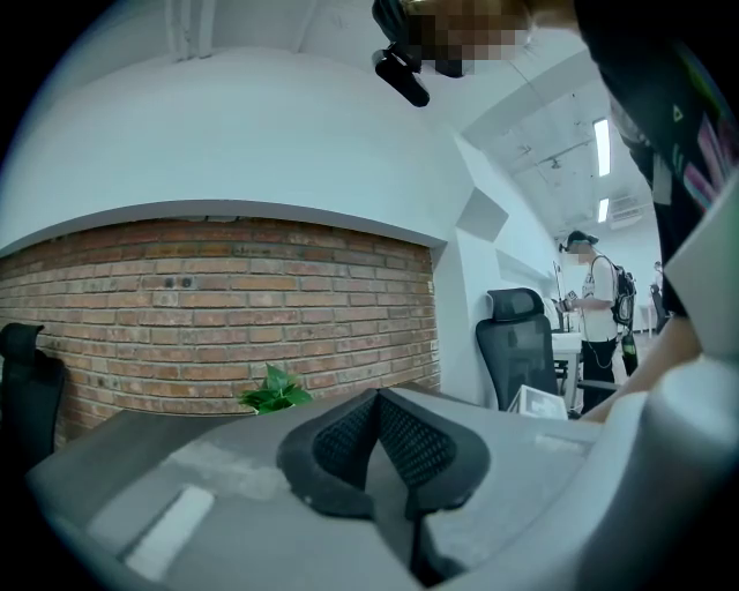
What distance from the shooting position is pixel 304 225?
0.615 meters

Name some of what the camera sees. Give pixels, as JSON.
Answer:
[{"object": "brick wall", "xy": [208, 323]}]

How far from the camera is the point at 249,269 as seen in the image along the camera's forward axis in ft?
1.675

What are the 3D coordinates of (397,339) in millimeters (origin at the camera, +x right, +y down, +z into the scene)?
(105, 177, 749)

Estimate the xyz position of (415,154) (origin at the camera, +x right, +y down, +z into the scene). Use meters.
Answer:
(0.233, -0.830, 0.802)

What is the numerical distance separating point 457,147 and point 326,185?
28.56 inches

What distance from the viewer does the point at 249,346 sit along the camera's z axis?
19.00 inches

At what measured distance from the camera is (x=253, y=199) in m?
0.412

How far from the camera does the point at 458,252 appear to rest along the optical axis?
75.2 centimetres

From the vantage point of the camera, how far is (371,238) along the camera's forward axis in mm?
752

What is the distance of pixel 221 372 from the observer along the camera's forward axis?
1.390 ft

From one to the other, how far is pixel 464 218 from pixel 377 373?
83.0cm

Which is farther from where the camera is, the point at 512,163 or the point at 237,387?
the point at 512,163

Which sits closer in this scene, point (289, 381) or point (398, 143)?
point (289, 381)

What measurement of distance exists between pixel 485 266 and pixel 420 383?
2.321 feet

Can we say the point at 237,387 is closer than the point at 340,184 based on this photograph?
Yes

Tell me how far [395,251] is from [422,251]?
0.179 meters

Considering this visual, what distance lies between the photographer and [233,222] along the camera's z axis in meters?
0.491
